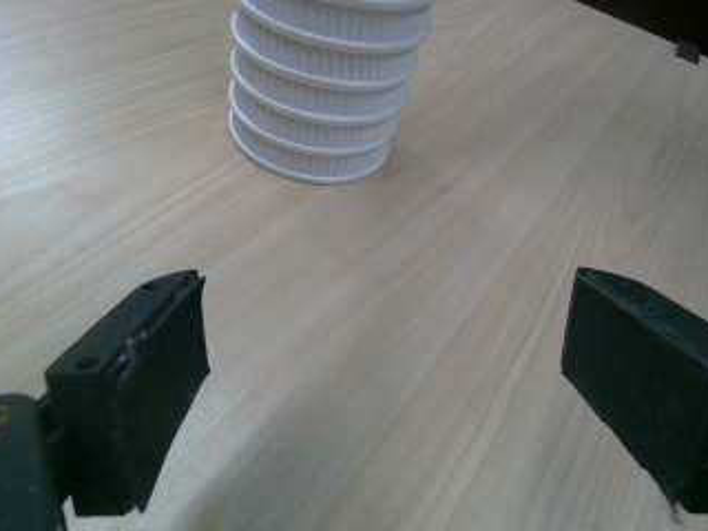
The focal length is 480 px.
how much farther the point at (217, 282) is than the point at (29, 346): 3.0cm
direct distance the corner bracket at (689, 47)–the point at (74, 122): 53.3cm
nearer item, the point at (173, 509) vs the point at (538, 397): The point at (173, 509)
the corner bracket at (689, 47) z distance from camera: 46.4cm
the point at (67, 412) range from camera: 6.2cm
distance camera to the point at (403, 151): 24.0cm
